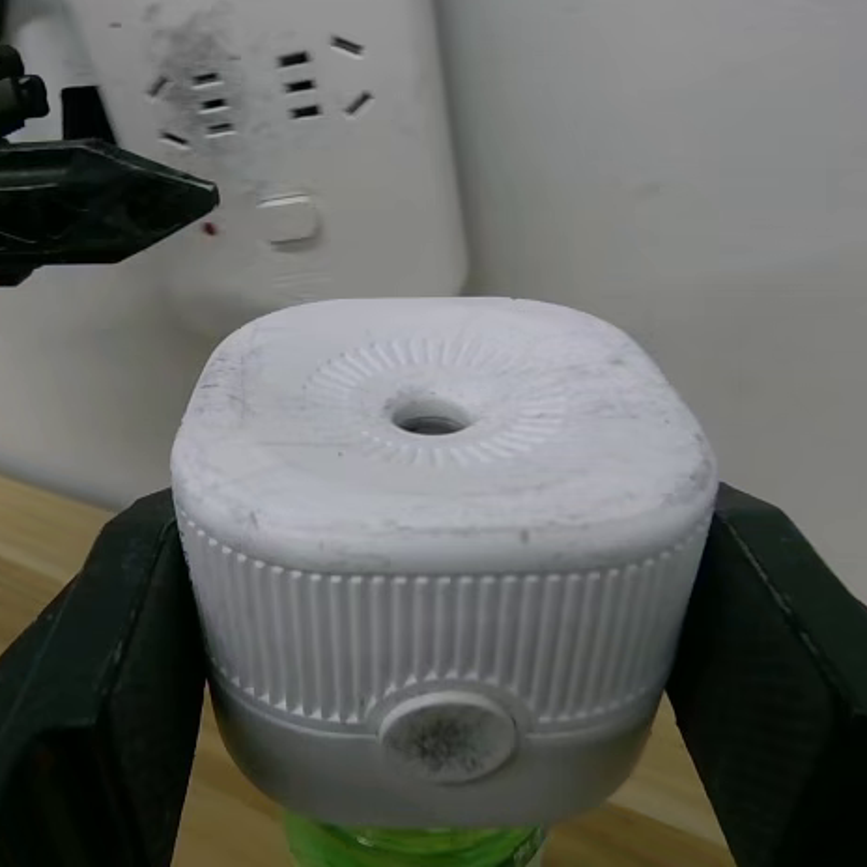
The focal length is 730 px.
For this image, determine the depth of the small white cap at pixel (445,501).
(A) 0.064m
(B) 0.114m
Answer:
(A)
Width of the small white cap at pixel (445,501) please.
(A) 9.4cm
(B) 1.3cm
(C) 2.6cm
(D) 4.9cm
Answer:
(D)
